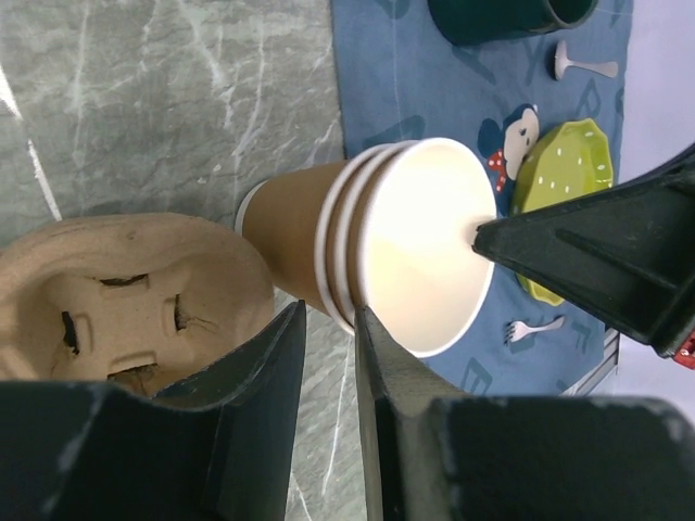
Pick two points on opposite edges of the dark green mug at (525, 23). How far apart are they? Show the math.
Physical size ≈ 9.4 cm
Opposite edges: (434, 23), (581, 23)
Size in pixels = 581 - 434 = 147 px
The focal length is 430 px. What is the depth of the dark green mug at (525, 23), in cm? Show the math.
Distance from the camera = focal length × physical size / size in pixels = 430 × 9.4 / 147 = 27.5 cm
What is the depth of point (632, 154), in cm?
54.9
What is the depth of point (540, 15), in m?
0.253
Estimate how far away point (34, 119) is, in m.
0.179
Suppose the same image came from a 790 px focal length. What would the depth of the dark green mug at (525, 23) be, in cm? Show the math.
Distance from the camera = focal length × physical size / size in pixels = 790 × 9.4 / 147 = 50.5 cm
